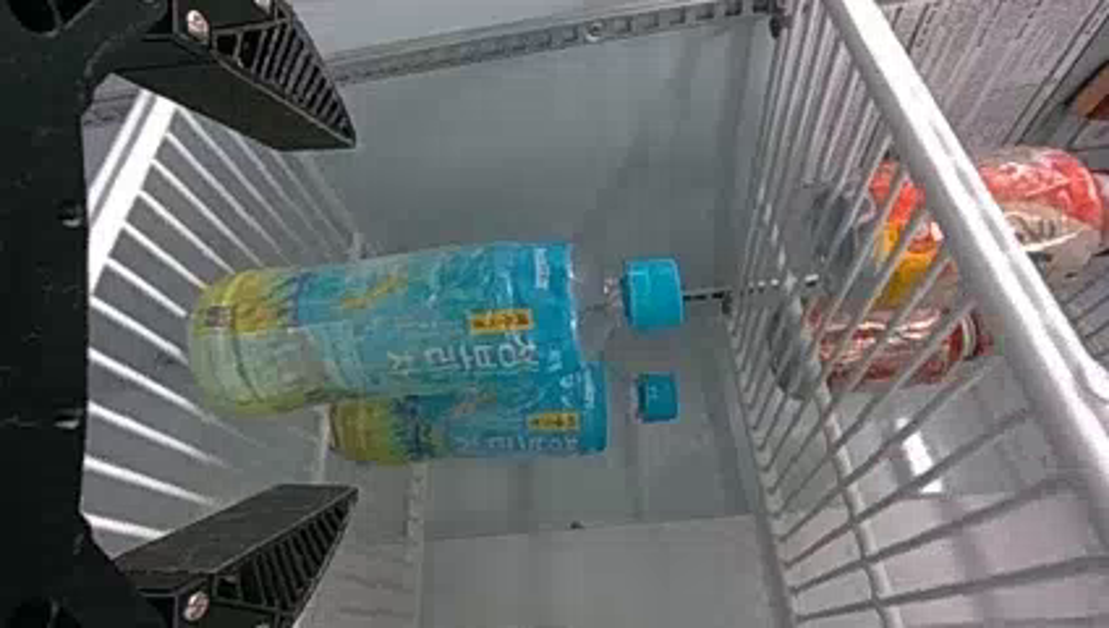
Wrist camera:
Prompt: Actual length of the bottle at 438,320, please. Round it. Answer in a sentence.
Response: Judging from the image, the bottle at 438,320 is about 21 centimetres long.

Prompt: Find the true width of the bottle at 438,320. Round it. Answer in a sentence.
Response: The bottle at 438,320 measures 6 centimetres across.

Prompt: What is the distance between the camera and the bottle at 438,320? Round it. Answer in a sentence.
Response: From the viewpoint of this photo, the bottle at 438,320 is 23 centimetres away.

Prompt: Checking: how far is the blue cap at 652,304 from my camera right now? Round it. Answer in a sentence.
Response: The camera is separated from the blue cap at 652,304 by 24 centimetres.

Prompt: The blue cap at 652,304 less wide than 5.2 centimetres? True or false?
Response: true

